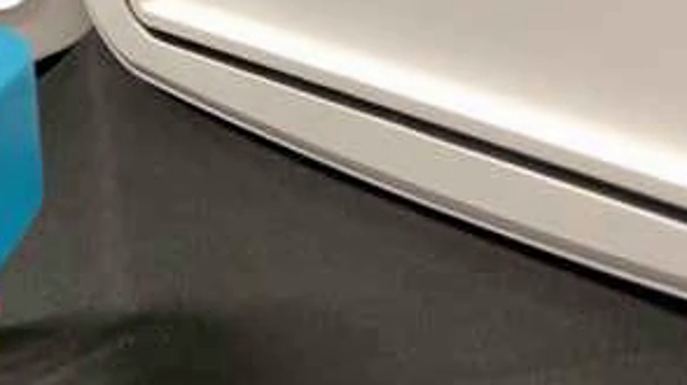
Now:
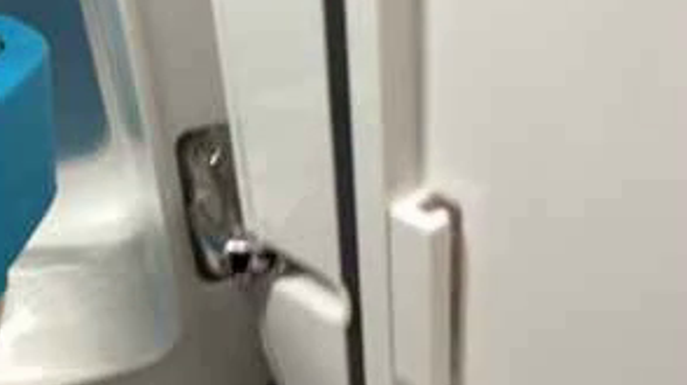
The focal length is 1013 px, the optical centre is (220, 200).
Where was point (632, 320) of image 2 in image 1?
out of view
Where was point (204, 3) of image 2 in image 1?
out of view
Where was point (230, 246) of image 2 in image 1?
out of view
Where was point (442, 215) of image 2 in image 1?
out of view
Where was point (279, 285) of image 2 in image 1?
out of view
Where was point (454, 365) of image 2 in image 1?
out of view
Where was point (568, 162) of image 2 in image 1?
out of view
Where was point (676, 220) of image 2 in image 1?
out of view
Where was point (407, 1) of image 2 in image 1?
out of view
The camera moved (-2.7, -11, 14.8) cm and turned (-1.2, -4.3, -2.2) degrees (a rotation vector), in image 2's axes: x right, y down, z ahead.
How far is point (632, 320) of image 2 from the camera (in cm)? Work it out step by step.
In image 1: out of view, so can't triangulate
Estimated depth: about 12.5 cm
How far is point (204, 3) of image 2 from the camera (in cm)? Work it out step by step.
In image 1: out of view, so can't triangulate
Estimated depth: about 16.6 cm
